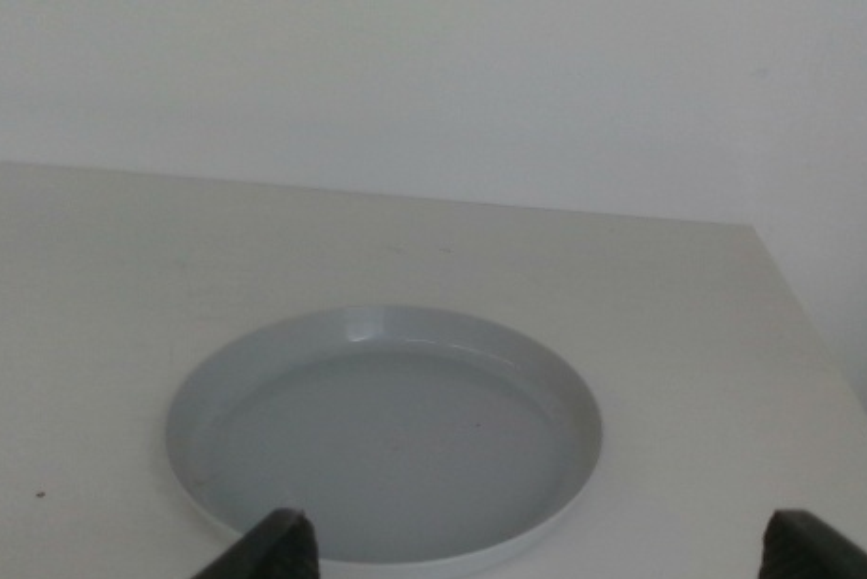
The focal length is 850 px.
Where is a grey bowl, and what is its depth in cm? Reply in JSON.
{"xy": [385, 434], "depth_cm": 39.4}
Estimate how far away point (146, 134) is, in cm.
62.1
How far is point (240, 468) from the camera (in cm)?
36.6
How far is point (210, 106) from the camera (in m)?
0.609
